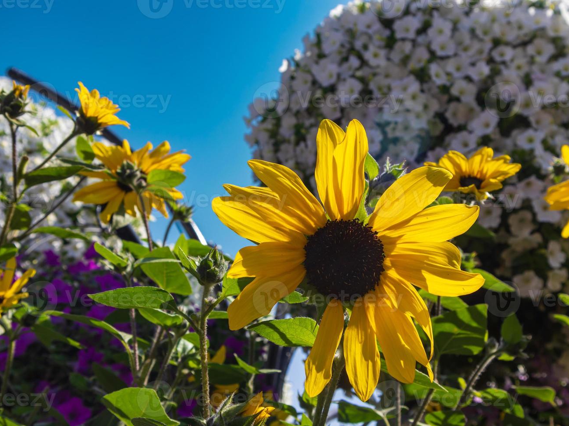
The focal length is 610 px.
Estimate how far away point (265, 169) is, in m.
0.317
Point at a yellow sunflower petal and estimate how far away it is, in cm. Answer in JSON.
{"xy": [327, 166], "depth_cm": 32.7}
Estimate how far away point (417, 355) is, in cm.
30.6
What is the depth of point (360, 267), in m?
0.327
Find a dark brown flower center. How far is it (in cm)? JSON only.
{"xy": [344, 259], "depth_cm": 32.8}
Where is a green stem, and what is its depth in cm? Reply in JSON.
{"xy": [204, 352], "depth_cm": 31.6}
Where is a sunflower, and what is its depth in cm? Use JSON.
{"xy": [348, 256], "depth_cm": 32.6}
